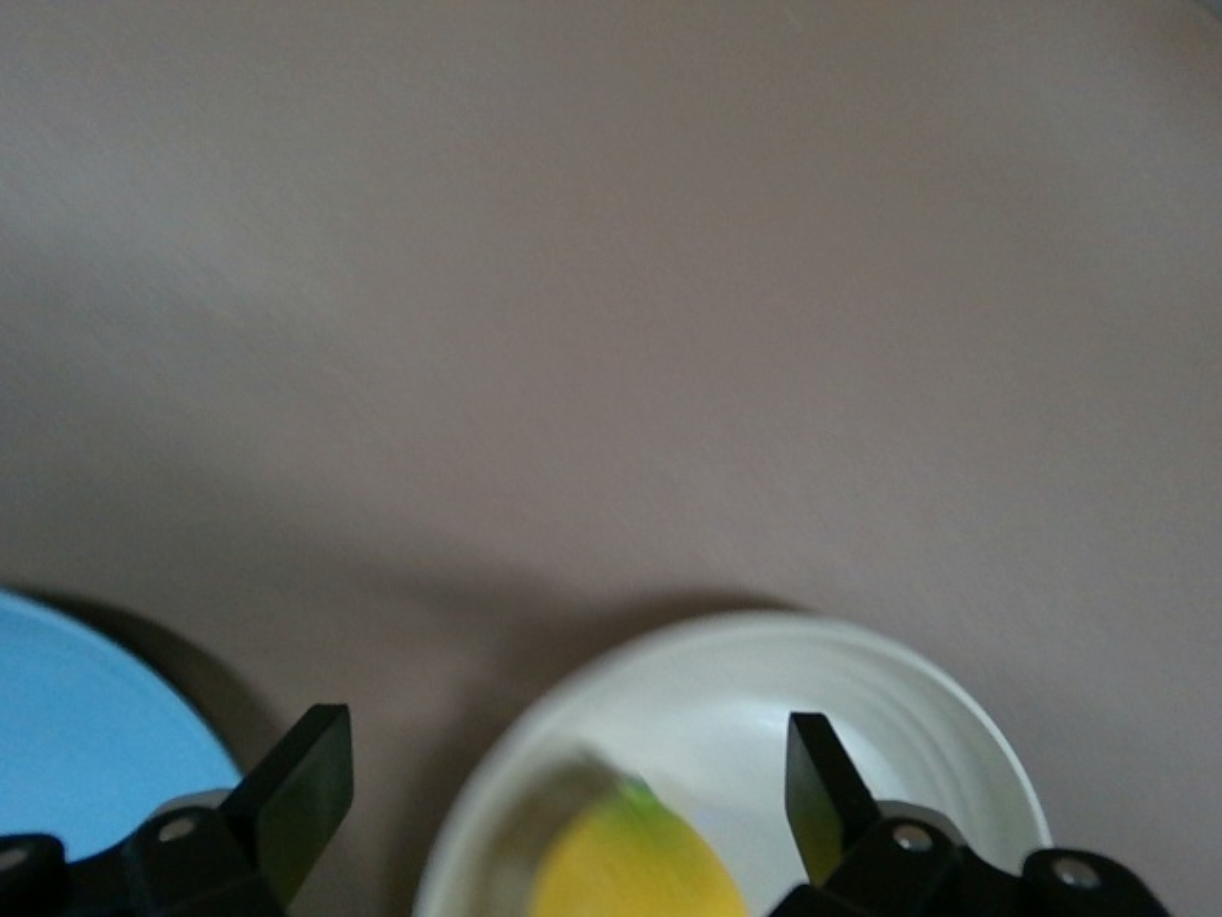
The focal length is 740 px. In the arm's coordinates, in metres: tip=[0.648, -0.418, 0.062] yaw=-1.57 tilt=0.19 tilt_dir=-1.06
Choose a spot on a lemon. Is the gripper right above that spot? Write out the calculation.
Lemon: pixel (625, 858)
Spot straight below the gripper: (548, 670)
Gap right in the image ~ 0.015 m
Gap up in the image ~ -0.037 m
Image right, in the arm's axes = (cos(yaw), sin(yaw)) = (cos(-1.57), sin(-1.57)) = (0.001, -1.000)
Image up, in the arm's axes = (-sin(yaw), cos(yaw)) = (1.000, 0.001)
Move = gap right * image right + gap up * image up = 0.015 * (0.001, -1.000) + (-0.037) * (1.000, 0.001) = (-0.037, -0.015) m
Target = tip + move = (0.648, -0.418) + (-0.037, -0.015) = (0.611, -0.433) m
Distance to move = sqrt((-0.037)**2 + (-0.015)**2) = 0.040 m
Lined up (within 0.02 m)? 0.040 >= 0.02, so no
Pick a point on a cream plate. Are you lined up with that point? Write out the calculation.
Cream plate: pixel (684, 707)
Spot straight below the gripper: (548, 670)
Gap right in the image ~ 0.040 m
Gap up in the image ~ -0.011 m
Image right, in the arm's axes = (cos(yaw), sin(yaw)) = (cos(-1.57), sin(-1.57)) = (0.001, -1.000)
Image up, in the arm's axes = (-sin(yaw), cos(yaw)) = (1.000, 0.001)
Move = gap right * image right + gap up * image up = 0.040 * (0.001, -1.000) + (-0.011) * (1.000, 0.001) = (-0.011, -0.040) m
Target = tip + move = (0.648, -0.418) + (-0.011, -0.040) = (0.637, -0.458) m
Distance to move = sqrt((-0.011)**2 + (-0.040)**2) = 0.041 m
Lined up (within 0.02 m)? 0.041 >= 0.02, so no
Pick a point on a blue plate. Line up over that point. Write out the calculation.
Blue plate: pixel (104, 744)
Spot straight below the gripper: (548, 670)
Gap right in the image ~ -0.122 m
Gap up in the image ~ -0.011 m
Image right, in the arm's axes = (cos(yaw), sin(yaw)) = (cos(-1.57), sin(-1.57)) = (0.001, -1.000)
Image up, in the arm's axes = (-sin(yaw), cos(yaw)) = (1.000, 0.001)
Move = gap right * image right + gap up * image up = -0.122 * (0.001, -1.000) + (-0.011) * (1.000, 0.001) = (-0.011, 0.122) m
Target = tip + move = (0.648, -0.418) + (-0.011, 0.122) = (0.637, -0.296) m
Distance to move = sqrt((-0.011)**2 + 0.122**2) = 0.122 m
Lined up before the move (within 0.02 m)? 0.122 >= 0.02, so no
